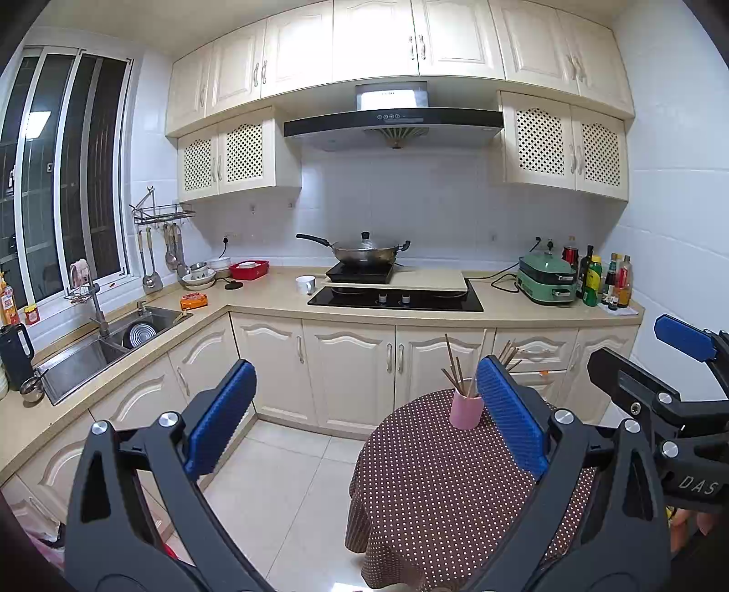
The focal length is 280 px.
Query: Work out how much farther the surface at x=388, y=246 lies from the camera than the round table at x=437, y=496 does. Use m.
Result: That's about 0.88 meters.
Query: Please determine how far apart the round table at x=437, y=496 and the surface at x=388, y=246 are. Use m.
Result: About 1.05 meters.
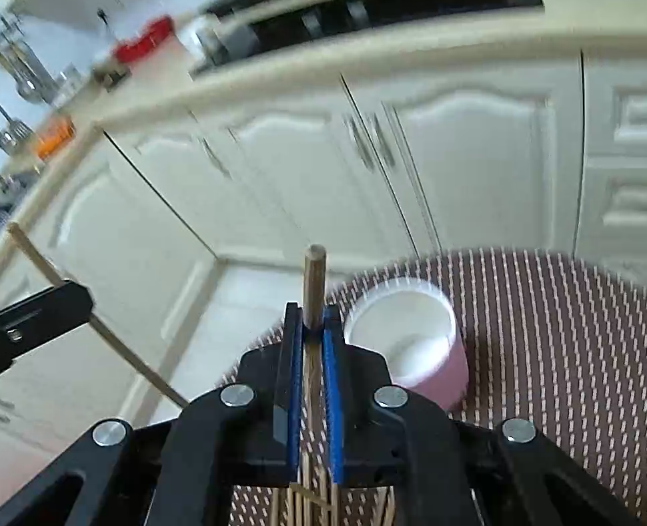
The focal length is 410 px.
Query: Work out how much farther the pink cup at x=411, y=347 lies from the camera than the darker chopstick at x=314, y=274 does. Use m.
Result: That's about 0.23 meters.
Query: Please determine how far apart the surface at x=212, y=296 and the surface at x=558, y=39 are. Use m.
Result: About 1.39 meters.
